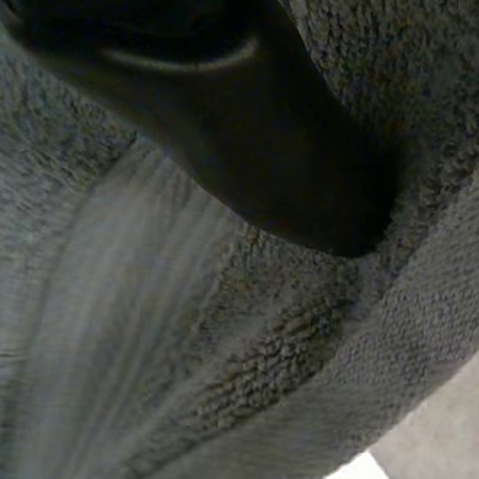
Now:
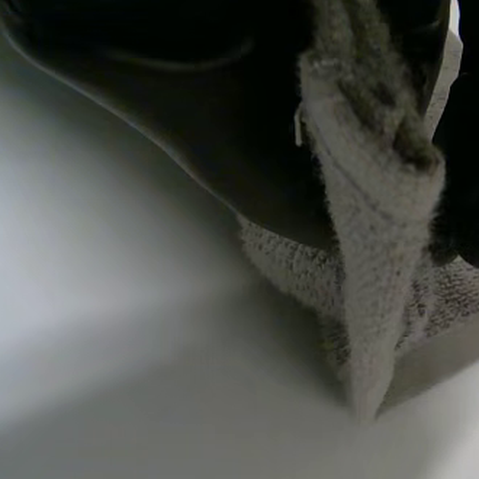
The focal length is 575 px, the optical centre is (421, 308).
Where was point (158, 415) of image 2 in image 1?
out of view
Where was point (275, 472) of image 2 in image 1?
out of view
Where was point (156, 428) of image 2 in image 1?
out of view
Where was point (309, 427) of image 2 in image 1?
out of view
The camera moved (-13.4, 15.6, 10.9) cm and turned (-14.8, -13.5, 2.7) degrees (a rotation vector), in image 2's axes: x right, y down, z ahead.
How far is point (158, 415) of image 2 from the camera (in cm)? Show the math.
In image 1: out of view, so can't triangulate
Depth by eye ≈ 14.8 cm
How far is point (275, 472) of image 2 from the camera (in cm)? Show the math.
In image 1: out of view, so can't triangulate
Depth by eye ≈ 15.7 cm
